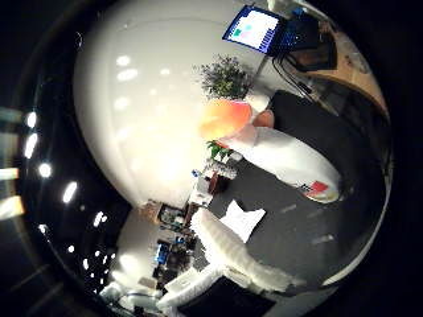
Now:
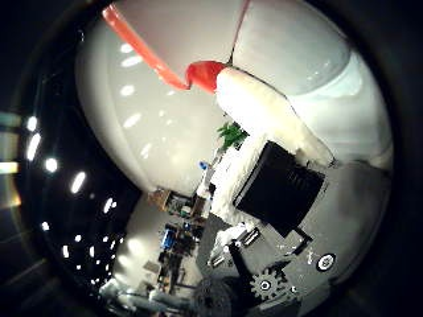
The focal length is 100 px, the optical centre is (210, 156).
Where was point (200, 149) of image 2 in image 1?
[190, 160]
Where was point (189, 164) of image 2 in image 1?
[180, 175]
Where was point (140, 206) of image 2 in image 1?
[130, 222]
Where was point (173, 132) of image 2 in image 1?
[166, 145]
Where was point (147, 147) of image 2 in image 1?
[139, 160]
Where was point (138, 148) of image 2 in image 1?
[130, 161]
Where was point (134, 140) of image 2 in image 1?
[127, 153]
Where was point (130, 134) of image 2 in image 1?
[123, 146]
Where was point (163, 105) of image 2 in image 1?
[158, 121]
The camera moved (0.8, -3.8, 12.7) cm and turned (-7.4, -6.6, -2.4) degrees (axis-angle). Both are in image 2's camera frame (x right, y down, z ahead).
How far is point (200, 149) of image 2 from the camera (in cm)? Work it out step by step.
Same point in image 1: (190, 160)
Lens distortion: small
With the camera's turn undone = (190, 160) rotated by (7.4, 6.6, 2.4) degrees = (202, 146)
Shift in y = 146 − 149 = -3 px, too small to triangulate
Depth ≈ 94.3 cm
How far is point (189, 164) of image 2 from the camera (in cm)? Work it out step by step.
Same point in image 1: (180, 175)
Lens distortion: small
With the camera's turn undone = (180, 175) rotated by (7.4, 6.6, 2.4) degrees = (192, 161)
Shift in x = 192 − 189 = 3 px, too small to triangulate
Depth ≈ 118.6 cm
